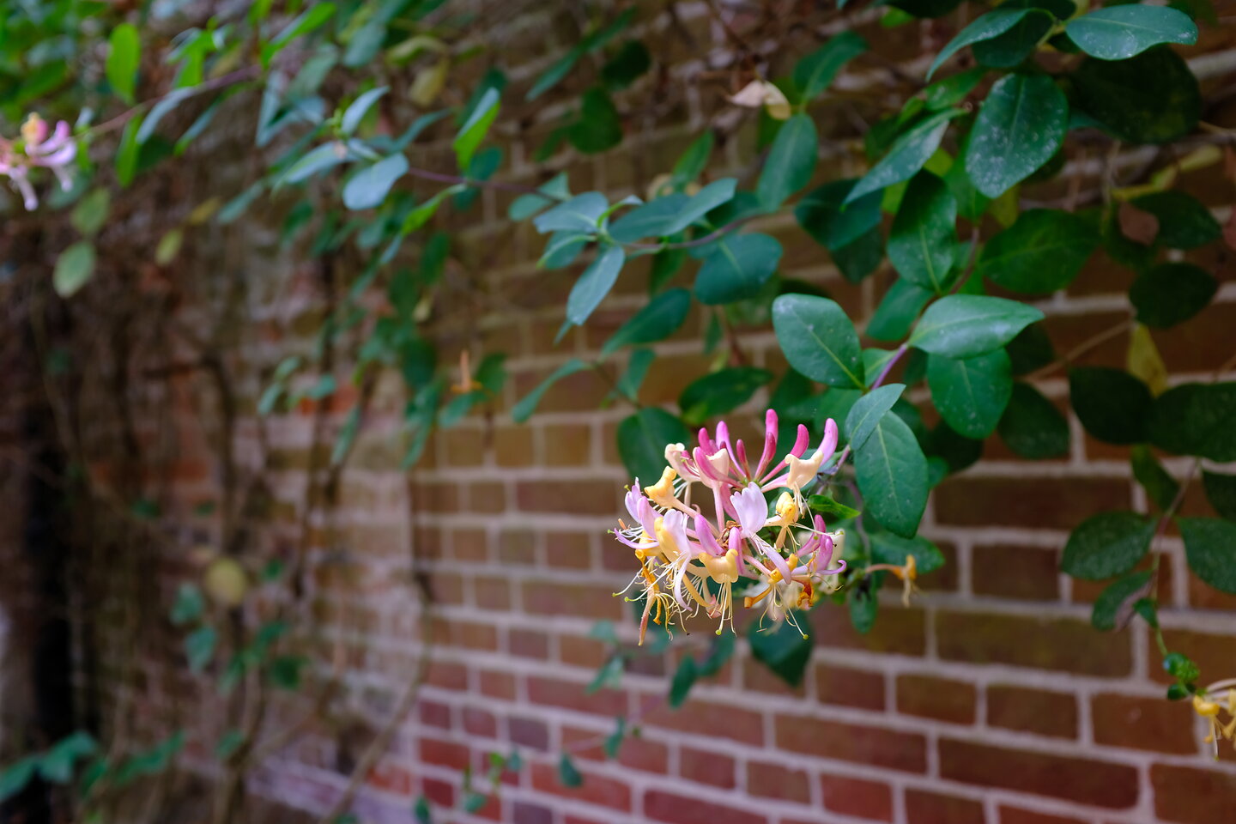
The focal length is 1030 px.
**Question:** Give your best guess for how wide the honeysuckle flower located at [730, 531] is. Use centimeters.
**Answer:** Looks like 8.5 centimeters.

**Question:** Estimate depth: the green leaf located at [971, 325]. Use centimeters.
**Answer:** I'd estimate 42.4 centimeters.

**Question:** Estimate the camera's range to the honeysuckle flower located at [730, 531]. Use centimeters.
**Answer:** About 38.2 centimeters.

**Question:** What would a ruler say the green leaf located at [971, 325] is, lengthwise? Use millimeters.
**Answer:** It comes to about 55 millimeters.

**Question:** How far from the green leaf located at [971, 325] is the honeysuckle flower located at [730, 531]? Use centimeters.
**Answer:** ~13.7 centimeters

